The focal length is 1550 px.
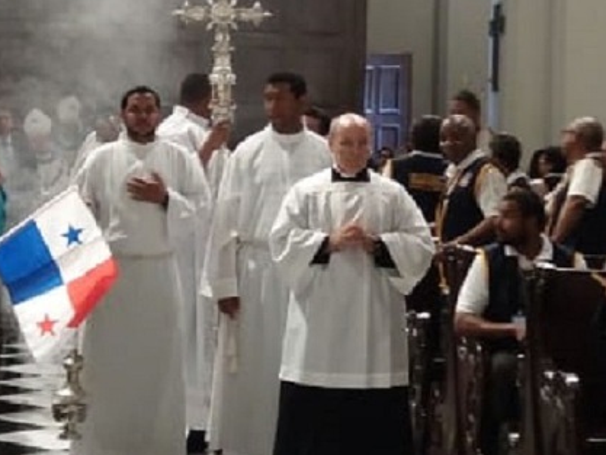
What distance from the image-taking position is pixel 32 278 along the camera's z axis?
4.16m

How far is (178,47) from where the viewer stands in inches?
622

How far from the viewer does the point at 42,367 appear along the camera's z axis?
11.8 m

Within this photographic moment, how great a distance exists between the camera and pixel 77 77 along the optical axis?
613 inches

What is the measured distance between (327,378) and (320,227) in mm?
649

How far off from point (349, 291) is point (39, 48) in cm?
965

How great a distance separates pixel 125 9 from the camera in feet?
51.4

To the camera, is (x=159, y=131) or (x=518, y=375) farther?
(x=159, y=131)

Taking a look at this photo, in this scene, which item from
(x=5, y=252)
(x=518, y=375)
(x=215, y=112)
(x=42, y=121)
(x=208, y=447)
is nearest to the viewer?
(x=5, y=252)

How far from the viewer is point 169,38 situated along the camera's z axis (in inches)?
621

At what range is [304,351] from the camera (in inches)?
257

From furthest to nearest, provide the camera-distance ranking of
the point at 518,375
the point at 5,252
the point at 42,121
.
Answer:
the point at 42,121, the point at 518,375, the point at 5,252

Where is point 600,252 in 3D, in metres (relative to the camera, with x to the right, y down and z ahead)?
(1.86, 0.15, 9.75)

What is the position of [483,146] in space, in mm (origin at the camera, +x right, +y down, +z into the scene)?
(1583, -716, 13709)

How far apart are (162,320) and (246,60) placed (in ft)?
29.0

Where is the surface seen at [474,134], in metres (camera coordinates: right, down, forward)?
(1.02, -0.55, 9.26)

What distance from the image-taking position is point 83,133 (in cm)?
1512

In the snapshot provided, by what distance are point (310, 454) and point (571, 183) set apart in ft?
11.8

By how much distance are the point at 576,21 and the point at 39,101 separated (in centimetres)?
556

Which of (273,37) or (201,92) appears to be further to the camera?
(273,37)

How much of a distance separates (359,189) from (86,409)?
177 cm

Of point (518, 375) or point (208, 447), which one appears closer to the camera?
point (518, 375)

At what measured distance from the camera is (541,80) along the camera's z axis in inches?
515
